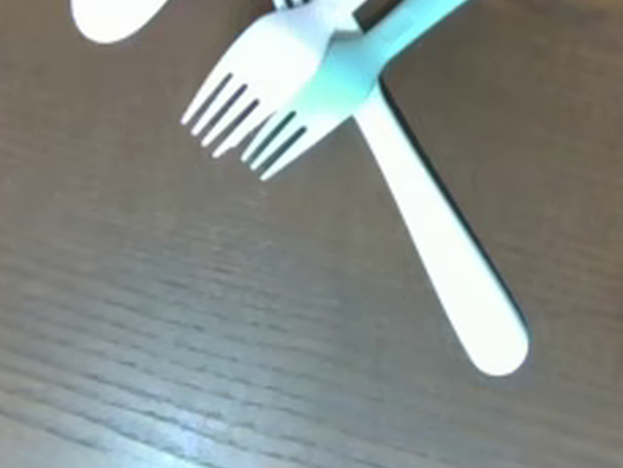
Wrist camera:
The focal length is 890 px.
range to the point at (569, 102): 300 mm
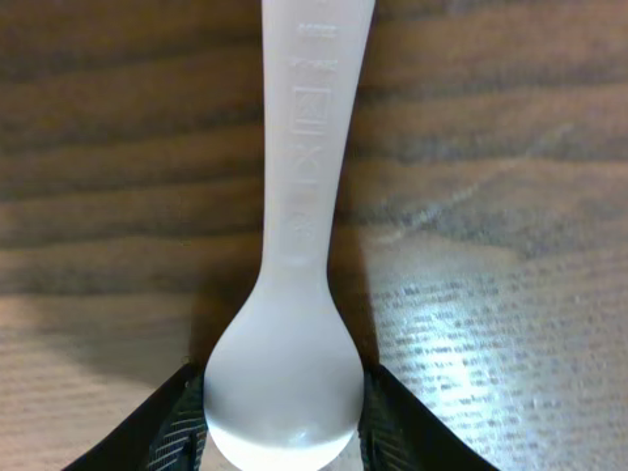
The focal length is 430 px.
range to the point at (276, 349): 81 mm
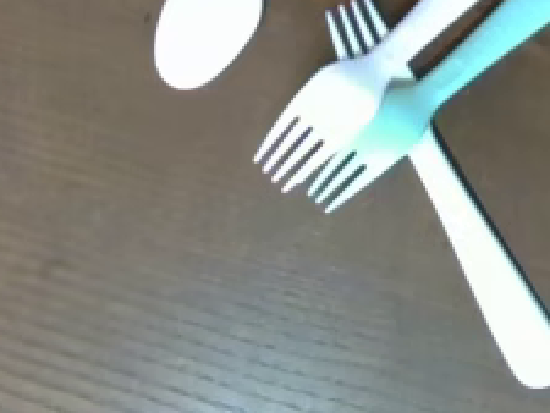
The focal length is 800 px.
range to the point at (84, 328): 314 mm
